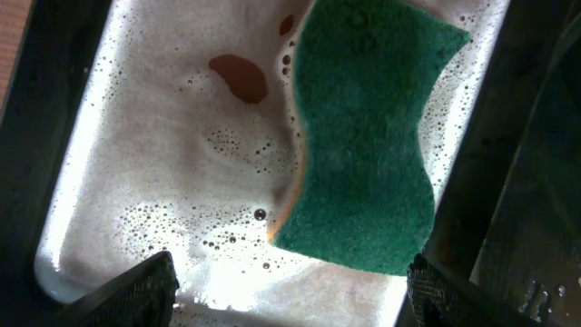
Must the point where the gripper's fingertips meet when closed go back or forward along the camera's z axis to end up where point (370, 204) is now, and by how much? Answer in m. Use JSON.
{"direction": "forward", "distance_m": 0.029}

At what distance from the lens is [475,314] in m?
0.06

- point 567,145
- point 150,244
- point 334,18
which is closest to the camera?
point 334,18

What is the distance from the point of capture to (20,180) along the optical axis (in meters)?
0.11

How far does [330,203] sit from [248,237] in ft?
0.15

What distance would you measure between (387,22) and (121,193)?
0.444 ft

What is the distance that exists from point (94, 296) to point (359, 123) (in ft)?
0.33

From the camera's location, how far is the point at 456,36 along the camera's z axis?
0.13 meters

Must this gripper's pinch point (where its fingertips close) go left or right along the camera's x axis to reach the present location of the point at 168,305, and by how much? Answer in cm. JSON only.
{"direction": "left", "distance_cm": 3.8}

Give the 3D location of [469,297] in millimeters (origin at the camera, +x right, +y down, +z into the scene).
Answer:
(40, 30, 66)

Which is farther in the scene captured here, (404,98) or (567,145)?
(567,145)

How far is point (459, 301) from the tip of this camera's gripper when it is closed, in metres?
0.05

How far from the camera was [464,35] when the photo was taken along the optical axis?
5.06 inches

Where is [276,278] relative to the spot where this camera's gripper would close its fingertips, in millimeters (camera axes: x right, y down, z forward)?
(-7, 23, 50)

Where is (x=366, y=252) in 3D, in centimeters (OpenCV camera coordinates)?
(3.2, 3.8, 12.7)

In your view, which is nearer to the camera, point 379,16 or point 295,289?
point 379,16

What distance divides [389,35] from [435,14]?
0.157 feet

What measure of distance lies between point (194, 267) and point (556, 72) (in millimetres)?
219

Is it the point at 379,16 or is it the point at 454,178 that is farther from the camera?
the point at 454,178

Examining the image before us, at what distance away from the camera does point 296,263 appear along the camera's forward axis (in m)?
0.15

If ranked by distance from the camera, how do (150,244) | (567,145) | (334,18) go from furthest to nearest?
(567,145)
(150,244)
(334,18)

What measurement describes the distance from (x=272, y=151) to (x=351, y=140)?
0.126 ft

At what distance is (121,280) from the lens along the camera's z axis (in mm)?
71

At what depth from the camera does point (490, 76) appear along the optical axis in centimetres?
14.4

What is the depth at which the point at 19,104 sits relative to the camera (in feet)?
0.33

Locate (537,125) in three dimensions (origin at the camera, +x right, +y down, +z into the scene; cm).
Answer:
(13.9, -2.2, 16.5)

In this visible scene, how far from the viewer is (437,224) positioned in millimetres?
149
